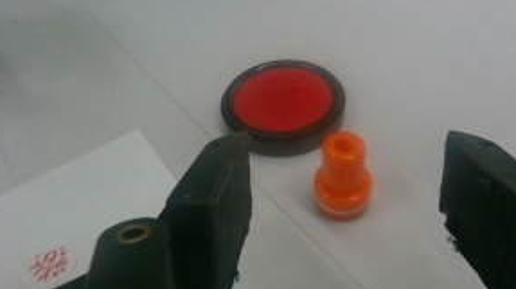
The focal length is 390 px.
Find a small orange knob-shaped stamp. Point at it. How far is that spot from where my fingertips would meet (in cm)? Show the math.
Where the fingertips would meet: at (343, 162), depth ~ 11.2 cm
Small orange knob-shaped stamp: at (342, 182), depth ~ 16.4 cm
Forward = object depth - fingertip depth = 16.4 - 11.2 = 5.2 cm
Right of the fingertips ~ 0.4 cm
Down from the fingertips ~ 1.1 cm
Straight-line distance = sqrt(forward**2 + right**2 + down**2) = sqrt(5.2**2 + 0.4**2 + 1.1**2) = 5.3 cm
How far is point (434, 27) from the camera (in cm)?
28.4
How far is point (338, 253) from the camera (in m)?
0.17
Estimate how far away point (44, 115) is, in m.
0.23
